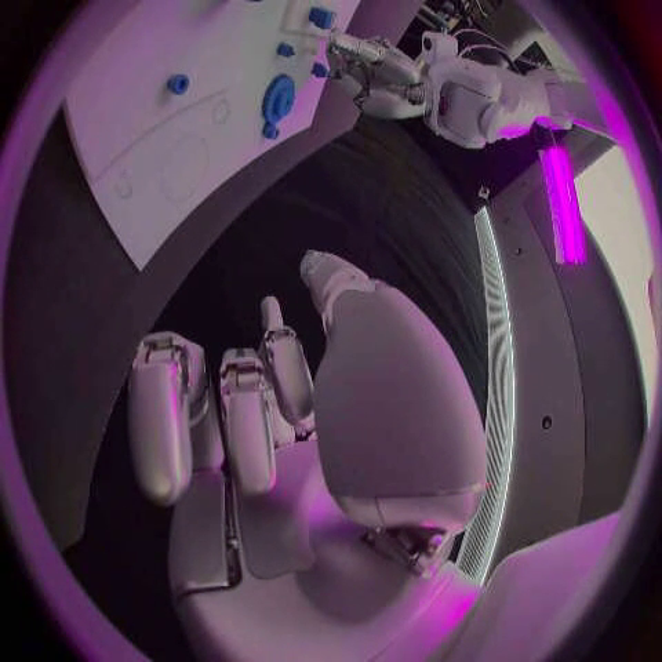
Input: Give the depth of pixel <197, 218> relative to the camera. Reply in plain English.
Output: The distance from the camera to pixel <197, 218> is 0.216 m.
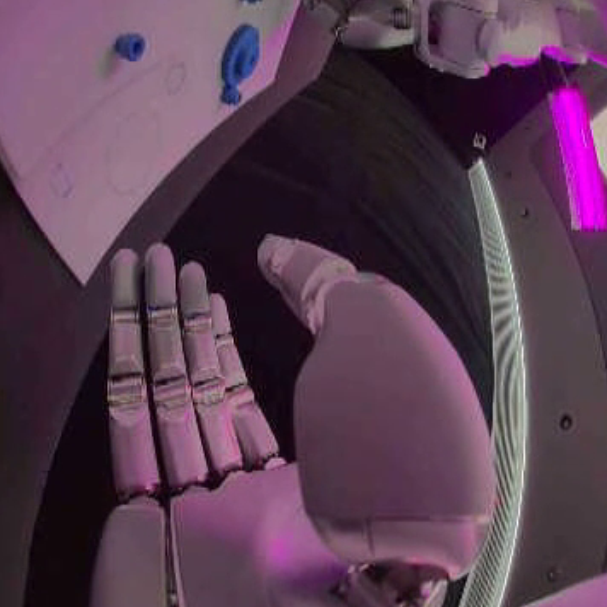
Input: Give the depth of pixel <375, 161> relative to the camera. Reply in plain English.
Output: The distance from the camera to pixel <375, 161> is 1.193 m.
